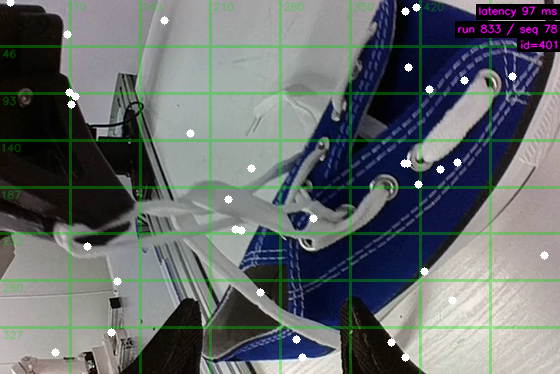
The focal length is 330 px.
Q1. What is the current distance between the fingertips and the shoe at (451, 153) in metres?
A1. 0.074

